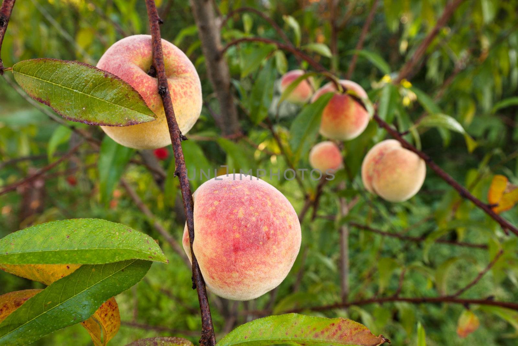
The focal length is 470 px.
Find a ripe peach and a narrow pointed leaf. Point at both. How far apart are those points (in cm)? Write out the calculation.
Ripe peach: at (242, 236), depth ≈ 25.6 cm
Narrow pointed leaf: at (82, 92), depth ≈ 25.4 cm
Difference across the image ≈ 11.8 cm
Depth difference = 25.6 - 25.4 = 0.2 cm
Total distance = √(difference across the image² + depth difference²) = √(11.8² + 0.2²) = 11.8 cm
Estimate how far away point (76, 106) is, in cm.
25.4
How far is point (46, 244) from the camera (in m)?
0.228
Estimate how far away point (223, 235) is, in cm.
25.6
